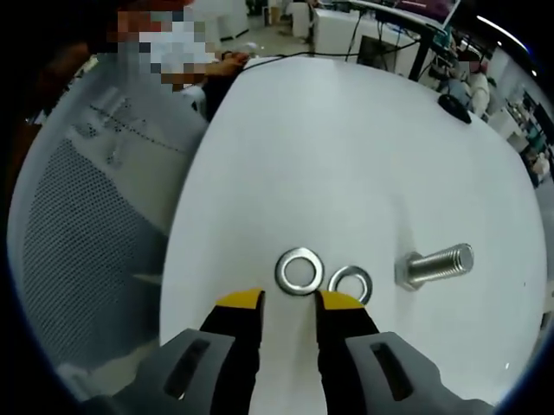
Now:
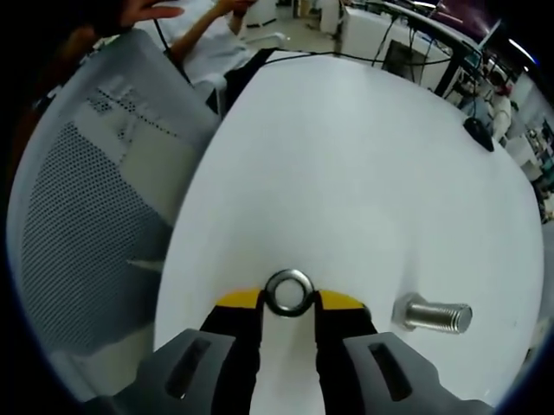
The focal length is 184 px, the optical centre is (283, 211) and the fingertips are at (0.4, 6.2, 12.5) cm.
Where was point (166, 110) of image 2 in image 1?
[157, 120]
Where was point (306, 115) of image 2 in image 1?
[287, 110]
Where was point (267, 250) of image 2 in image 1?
[266, 240]
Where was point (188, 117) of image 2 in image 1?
[177, 125]
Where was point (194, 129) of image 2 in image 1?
[184, 136]
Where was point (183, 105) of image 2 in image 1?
[172, 113]
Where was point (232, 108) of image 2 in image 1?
[216, 113]
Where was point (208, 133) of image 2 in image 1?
[196, 138]
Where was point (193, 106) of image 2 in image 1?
[182, 114]
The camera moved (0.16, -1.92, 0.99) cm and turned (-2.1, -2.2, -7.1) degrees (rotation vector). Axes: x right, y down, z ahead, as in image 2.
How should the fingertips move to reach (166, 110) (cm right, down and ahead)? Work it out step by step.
Match in image 1: (157, 120)
Lens distortion: too large to triangulate
Estimated depth ≈ 14.0 cm
Right of the camera ≈ -12.1 cm
Down from the camera ≈ -10.5 cm
From the fingertips = (right, down, depth) - fingertips = (-12.1, -10.5, 14.0) - (0.4, 6.2, 12.5) = (-12.5, -16.7, 1.5) cm
Between the fingers? no
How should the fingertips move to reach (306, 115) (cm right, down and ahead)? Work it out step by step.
Match in image 1: (287, 110)
Lens distortion: too large to triangulate
Estimated depth ≈ 18.4 cm
Right of the camera ≈ 2.6 cm
Down from the camera ≈ -10.7 cm
From the fingertips = (right, down, depth) - fingertips = (2.6, -10.7, 18.4) - (0.4, 6.2, 12.5) = (2.2, -16.9, 5.9) cm
Between the fingers? no
